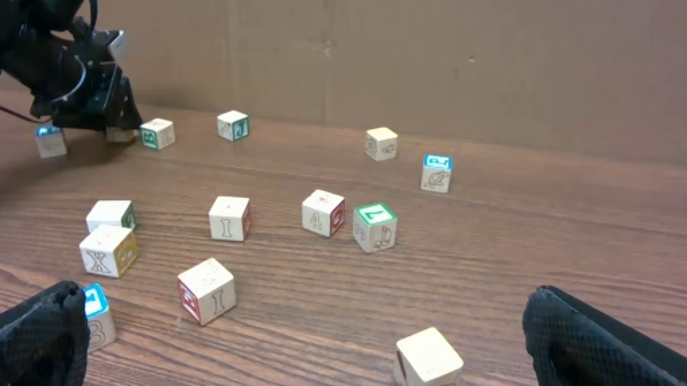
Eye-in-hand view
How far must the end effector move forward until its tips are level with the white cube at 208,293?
16.4 cm
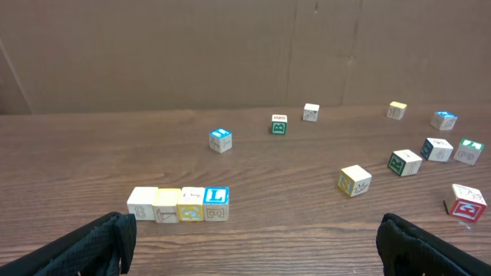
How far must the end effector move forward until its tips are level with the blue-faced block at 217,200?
16.3 cm
